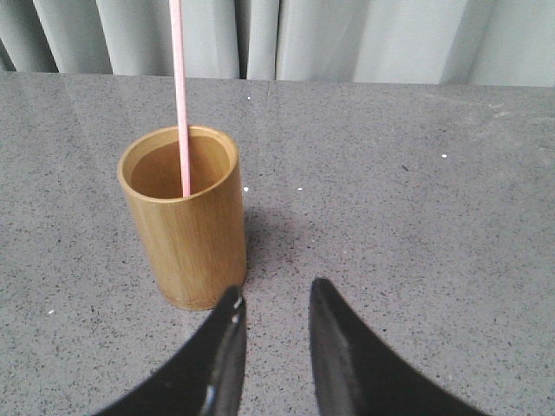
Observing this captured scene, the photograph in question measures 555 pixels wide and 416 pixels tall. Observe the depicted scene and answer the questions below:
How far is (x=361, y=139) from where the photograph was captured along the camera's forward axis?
0.520 m

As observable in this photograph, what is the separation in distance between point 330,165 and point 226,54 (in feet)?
0.786

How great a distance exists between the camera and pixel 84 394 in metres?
0.304

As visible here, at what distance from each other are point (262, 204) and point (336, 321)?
1.152ft

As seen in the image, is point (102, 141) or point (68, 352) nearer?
point (68, 352)

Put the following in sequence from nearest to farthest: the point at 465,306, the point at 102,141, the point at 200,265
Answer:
the point at 200,265
the point at 465,306
the point at 102,141

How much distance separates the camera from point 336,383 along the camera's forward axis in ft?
0.262

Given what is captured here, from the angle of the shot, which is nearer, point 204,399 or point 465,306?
point 204,399

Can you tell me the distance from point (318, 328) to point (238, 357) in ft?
0.063

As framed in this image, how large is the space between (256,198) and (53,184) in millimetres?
219

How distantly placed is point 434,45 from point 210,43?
30.4cm

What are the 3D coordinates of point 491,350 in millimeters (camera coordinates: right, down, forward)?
(164, 116, 327)

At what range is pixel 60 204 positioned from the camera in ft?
1.442

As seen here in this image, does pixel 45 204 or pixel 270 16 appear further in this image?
pixel 270 16

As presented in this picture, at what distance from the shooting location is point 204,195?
0.264m

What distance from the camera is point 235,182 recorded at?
0.945ft

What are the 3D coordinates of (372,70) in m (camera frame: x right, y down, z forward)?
(0.147, -0.191, 0.644)

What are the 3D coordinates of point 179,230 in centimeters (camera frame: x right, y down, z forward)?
(-6.1, 2.1, 27.6)

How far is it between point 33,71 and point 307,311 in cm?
57.0

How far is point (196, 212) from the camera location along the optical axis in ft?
0.882

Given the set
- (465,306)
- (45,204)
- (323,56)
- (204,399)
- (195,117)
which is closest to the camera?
(204,399)

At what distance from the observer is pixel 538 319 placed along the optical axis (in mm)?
346

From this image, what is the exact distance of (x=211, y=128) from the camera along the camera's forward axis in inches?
12.38
